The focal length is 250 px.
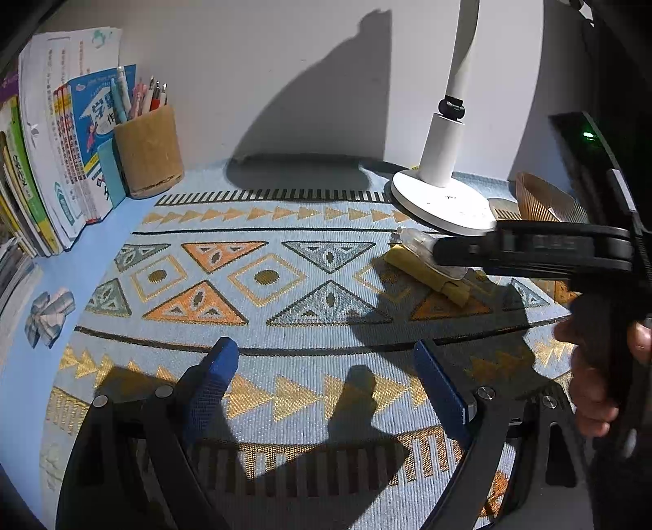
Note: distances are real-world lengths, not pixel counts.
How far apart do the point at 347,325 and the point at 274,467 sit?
0.333ft

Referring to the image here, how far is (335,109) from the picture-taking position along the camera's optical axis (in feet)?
0.995

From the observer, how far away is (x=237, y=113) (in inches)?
11.60

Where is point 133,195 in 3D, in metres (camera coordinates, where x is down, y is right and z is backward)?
(-0.113, -0.279, -0.276)

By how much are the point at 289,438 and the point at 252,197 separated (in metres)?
0.253

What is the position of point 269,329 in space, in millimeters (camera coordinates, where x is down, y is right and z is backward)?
(37, -35, -158)

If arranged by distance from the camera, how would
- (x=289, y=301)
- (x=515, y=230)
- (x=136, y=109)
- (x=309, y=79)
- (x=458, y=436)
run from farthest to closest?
(x=309, y=79) > (x=136, y=109) > (x=289, y=301) > (x=515, y=230) > (x=458, y=436)

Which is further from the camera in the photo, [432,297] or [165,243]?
[165,243]

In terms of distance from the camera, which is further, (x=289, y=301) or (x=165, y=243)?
(x=165, y=243)

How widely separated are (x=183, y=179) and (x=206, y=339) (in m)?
0.287

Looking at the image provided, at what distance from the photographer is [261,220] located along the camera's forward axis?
24.6 centimetres

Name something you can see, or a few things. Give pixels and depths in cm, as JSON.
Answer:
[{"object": "patterned mat", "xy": [285, 285], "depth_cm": 18.7}, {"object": "brown pen cup", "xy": [148, 153], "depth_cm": 24.6}]

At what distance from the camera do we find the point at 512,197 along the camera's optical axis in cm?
37.5

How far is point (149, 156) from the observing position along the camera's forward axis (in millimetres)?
250

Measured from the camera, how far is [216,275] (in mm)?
189

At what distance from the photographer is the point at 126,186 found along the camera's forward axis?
27.6 cm

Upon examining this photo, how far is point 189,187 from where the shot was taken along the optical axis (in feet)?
0.976

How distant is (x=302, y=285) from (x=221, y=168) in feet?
0.881
